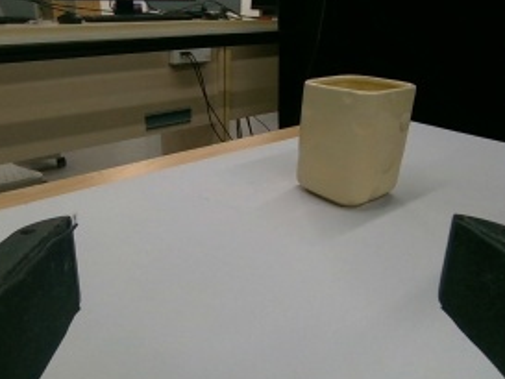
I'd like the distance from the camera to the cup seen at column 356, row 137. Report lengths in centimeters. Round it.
I'd say 35cm.
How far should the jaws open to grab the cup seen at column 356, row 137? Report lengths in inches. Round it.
It measures about 4in.
